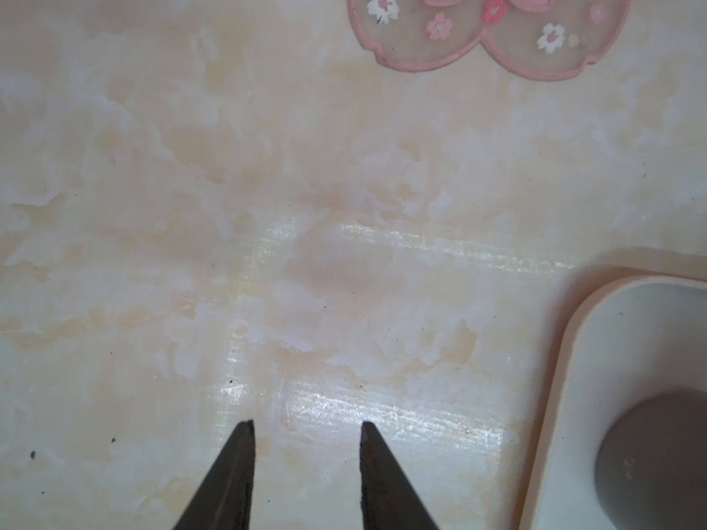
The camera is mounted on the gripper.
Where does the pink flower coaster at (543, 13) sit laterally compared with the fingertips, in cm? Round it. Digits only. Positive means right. 10
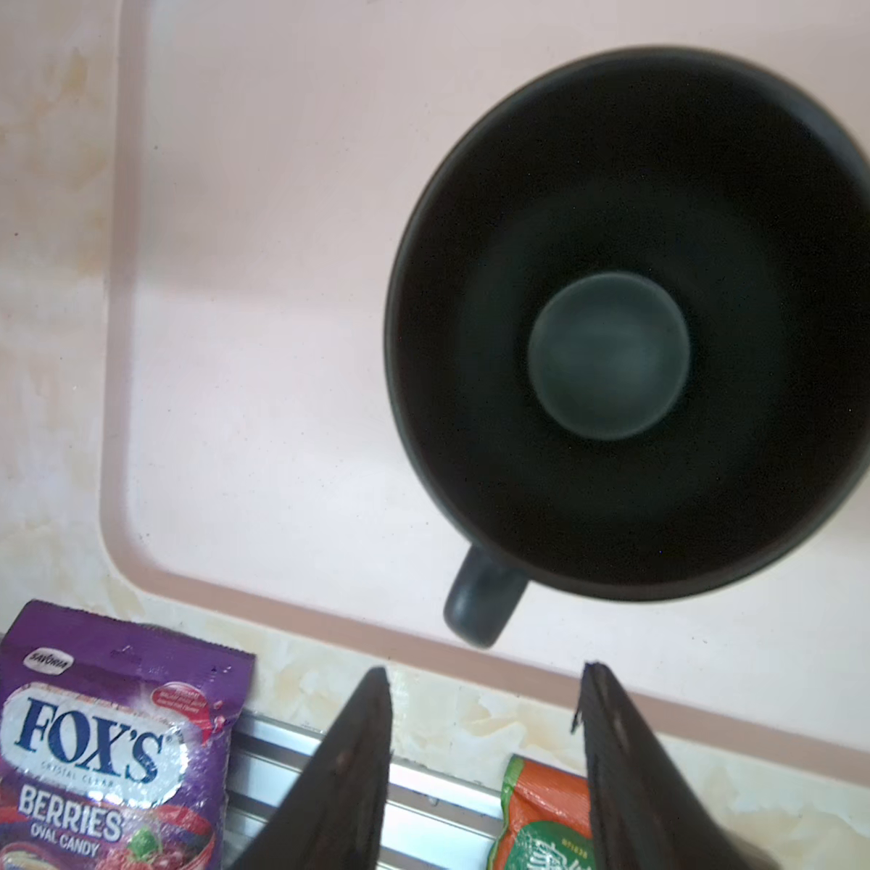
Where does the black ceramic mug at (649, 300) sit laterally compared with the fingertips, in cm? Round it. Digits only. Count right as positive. 6
